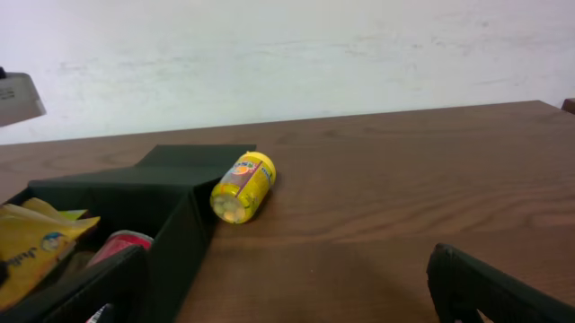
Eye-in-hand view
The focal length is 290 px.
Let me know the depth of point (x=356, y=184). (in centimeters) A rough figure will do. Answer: approximately 41 cm
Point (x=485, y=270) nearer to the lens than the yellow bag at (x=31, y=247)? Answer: yep
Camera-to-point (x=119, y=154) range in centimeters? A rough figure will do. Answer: approximately 56 cm
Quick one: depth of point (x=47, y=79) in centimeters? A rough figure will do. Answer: approximately 59 cm
